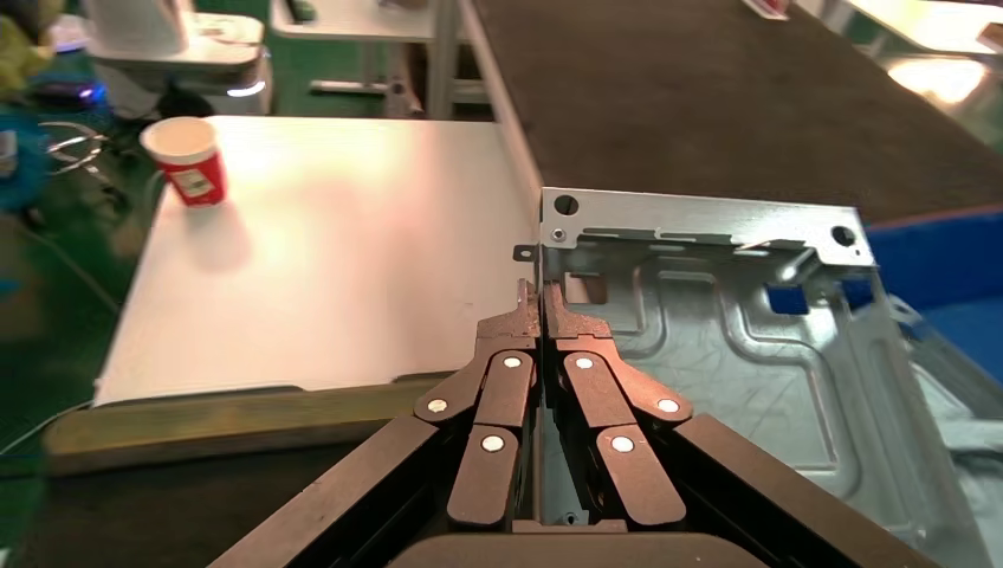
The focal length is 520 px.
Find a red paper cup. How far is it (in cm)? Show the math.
Position in the image: (179, 139)
Edges: (167, 177), (216, 141)
Size in the image = √((216 - 167)² + (177 - 141)²) = 61 px
Actual size ≈ 8.0 cm
Distance from the camera = focal length · actual size / size in the image = 520 · 8.0 / 61 = 68.2 cm
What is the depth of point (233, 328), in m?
0.609
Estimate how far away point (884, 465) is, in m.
0.150
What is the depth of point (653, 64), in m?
0.742
